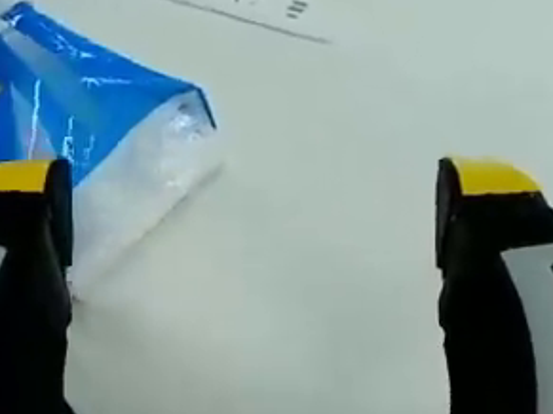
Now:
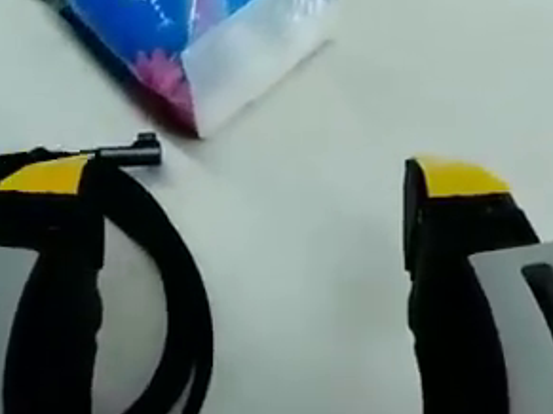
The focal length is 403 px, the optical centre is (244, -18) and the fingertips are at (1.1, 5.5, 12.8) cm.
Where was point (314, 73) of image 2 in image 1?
[201, 205]
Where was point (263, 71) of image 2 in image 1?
[134, 222]
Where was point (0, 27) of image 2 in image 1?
out of view
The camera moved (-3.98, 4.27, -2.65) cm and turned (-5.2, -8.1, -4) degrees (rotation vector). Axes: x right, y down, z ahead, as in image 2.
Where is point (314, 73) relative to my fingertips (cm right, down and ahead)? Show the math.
Same point in image 1: (201, 205)
Lens distortion: too large to triangulate
Depth by eye ≈ 20.0 cm
Right of the camera ≈ 3.6 cm
Down from the camera ≈ 4.6 cm
Offset = (right, down, depth) − fingertips = (3.6, 4.6, 20.0) − (1.1, 5.5, 12.8) = (2.5, -0.9, 7.2) cm
Between the fingers? no
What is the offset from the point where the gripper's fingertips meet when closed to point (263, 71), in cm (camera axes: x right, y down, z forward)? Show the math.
Same point in image 1: (134, 222)
Lens distortion: too large to triangulate
Depth by eye ≈ 18.2 cm
Right of the camera = (x − centre x) × depth / focal length = (263 − 244) × 18.2 / 403 = 0.9 cm
Down from the camera = (y − centre y) × depth / focal length = (71 − (-18)) × 18.2 / 403 = 4.0 cm
Offset = (right, down, depth) − fingertips = (0.9, 4.0, 18.2) − (1.1, 5.5, 12.8) = (-0.2, -1.5, 5.4) cm
Between the fingers? no
